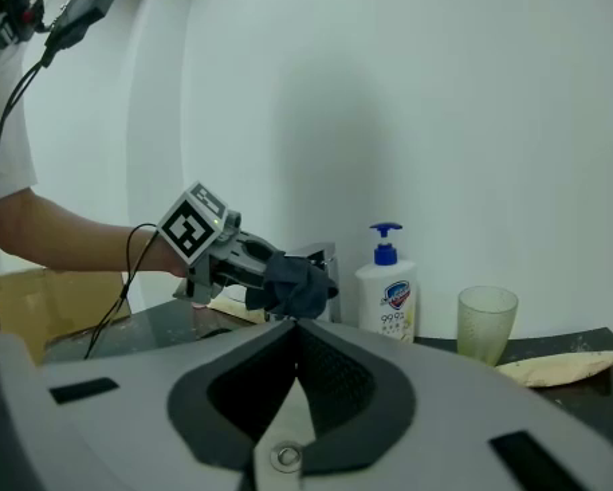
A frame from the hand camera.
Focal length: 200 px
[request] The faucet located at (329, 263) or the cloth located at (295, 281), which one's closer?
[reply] The cloth is the nearer one.
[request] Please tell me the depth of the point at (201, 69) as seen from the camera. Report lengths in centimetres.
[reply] Depth: 49.8 centimetres.
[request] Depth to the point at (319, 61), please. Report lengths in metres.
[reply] It's 0.324 metres away.
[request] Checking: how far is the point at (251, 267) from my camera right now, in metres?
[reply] It's 0.257 metres away.
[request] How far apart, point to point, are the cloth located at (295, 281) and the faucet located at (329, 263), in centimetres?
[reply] approx 8.8 centimetres
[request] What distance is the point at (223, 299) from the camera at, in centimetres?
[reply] Approximately 52.1 centimetres.
